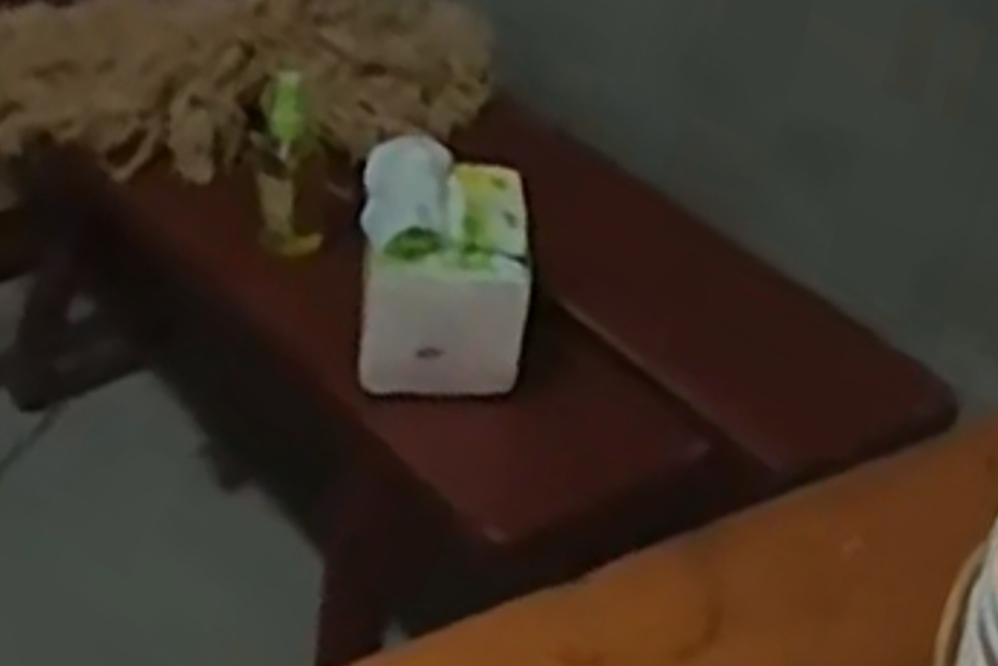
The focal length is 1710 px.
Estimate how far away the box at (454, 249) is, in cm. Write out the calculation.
Opposite edges: (431, 137), (424, 397)
Real size ≈ 15.7 cm
Size in the image = √((431 − 424)² + (397 − 137)²) = 260 px
Depth = focal length × real size / size in the image = 1710 × 15.7 / 260 = 103.3 cm
